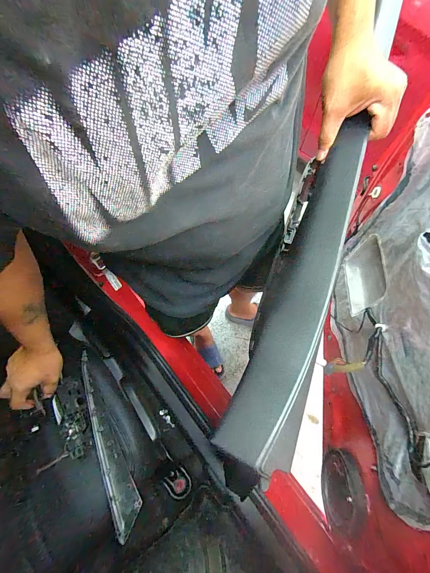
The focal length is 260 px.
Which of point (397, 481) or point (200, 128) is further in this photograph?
point (397, 481)

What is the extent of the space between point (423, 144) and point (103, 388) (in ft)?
3.07

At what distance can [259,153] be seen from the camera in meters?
0.28

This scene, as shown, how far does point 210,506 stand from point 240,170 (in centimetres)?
88.2

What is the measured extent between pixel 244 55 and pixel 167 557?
106.7cm

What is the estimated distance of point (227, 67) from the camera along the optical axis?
19.6cm

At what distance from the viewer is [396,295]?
0.57 metres

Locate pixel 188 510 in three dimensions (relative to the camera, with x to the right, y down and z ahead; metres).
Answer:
(-0.075, 0.627, 0.713)

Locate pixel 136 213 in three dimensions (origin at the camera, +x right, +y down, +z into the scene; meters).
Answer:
(-0.081, -0.075, 0.263)

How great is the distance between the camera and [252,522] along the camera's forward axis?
2.422ft

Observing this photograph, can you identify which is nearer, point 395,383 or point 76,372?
point 395,383

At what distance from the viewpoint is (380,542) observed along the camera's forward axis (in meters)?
0.49

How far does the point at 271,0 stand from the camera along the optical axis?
0.18 meters

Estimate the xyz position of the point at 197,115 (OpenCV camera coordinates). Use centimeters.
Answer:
(-1.5, -14.2, 21.1)

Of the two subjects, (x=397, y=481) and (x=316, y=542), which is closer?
(x=397, y=481)

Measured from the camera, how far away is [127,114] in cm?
19.0

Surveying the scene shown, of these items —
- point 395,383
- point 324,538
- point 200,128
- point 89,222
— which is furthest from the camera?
point 324,538

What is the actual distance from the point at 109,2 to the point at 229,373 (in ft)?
3.94

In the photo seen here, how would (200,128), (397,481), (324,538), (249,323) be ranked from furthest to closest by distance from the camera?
(249,323) → (324,538) → (397,481) → (200,128)

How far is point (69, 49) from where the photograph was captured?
15.2 centimetres

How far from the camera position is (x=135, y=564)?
2.189 ft

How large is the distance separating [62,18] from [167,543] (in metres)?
1.03

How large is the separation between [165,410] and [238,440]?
0.68 metres
